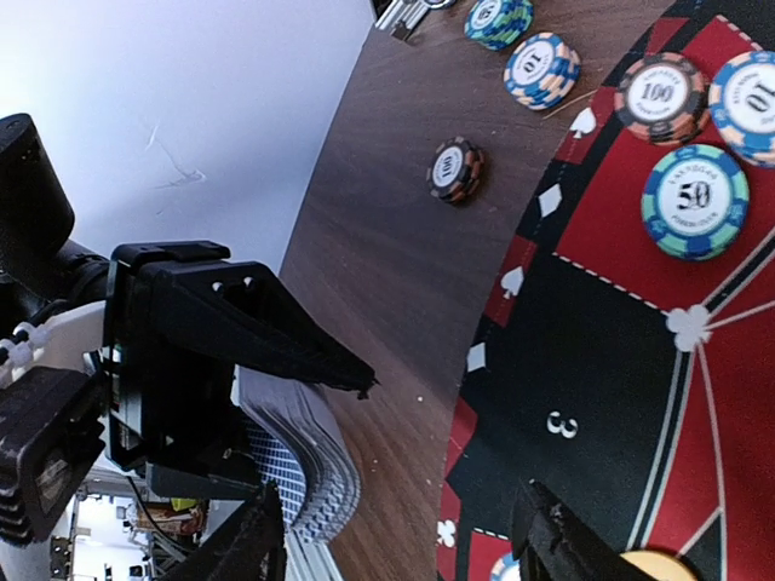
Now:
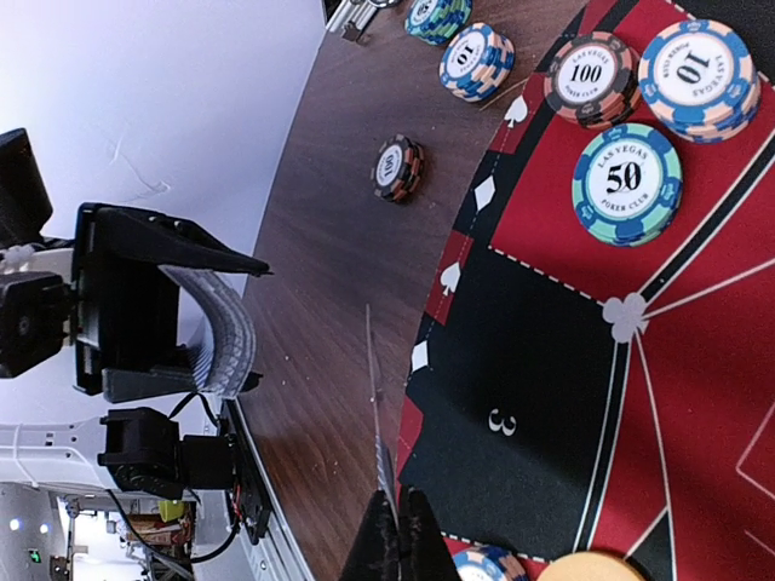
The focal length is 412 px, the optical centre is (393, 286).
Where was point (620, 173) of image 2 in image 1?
[690, 191]
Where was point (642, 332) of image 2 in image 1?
[705, 342]
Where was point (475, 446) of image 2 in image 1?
[531, 447]
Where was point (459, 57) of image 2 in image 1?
[526, 65]
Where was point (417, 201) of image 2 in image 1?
[475, 204]
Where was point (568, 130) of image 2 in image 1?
[638, 145]
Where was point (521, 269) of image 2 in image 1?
[586, 276]
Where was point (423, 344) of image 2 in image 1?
[480, 345]
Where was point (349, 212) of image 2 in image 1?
[399, 211]
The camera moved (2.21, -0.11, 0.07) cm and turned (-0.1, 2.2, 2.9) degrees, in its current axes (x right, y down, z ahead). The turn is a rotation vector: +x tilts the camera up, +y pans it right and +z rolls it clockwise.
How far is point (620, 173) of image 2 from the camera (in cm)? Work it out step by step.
Same point in image 1: (690, 191)
Lens distortion: too large to triangulate
Depth by eye ≈ 11.5 cm
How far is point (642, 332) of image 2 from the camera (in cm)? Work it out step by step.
Same point in image 1: (705, 342)
Lens distortion: too large to triangulate
Depth by eye ≈ 11.2 cm
